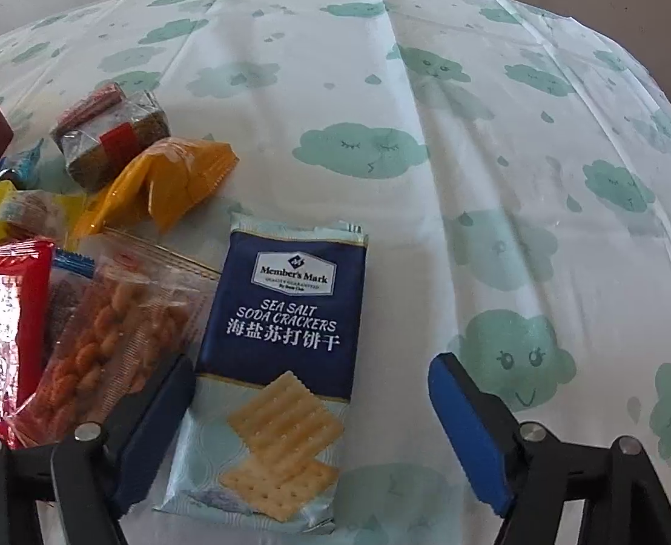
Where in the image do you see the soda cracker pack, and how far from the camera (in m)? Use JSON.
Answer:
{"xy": [280, 368], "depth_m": 0.118}

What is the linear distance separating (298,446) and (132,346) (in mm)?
66

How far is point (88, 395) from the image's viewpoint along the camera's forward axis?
0.333ft

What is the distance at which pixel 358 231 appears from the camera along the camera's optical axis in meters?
0.148

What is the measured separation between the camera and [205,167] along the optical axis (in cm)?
16.1

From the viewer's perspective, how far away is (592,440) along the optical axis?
0.122m

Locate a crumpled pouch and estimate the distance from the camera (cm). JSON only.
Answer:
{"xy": [171, 186], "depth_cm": 14.1}

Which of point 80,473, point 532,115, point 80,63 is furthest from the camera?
point 80,63

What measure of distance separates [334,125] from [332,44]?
0.353ft

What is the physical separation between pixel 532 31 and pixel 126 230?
0.435m

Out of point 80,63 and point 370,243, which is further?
point 80,63

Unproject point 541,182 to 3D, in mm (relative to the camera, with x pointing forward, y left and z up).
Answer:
(190, -122, 51)

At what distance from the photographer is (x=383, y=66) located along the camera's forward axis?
9.42 inches

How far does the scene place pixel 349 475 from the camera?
0.117 m

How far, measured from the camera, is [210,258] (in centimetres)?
15.7

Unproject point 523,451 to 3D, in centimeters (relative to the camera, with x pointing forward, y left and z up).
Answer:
(6.9, -4.3, -4.0)

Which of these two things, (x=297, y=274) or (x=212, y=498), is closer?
(x=212, y=498)

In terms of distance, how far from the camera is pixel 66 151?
154mm

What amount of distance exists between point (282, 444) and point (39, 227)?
0.154 m
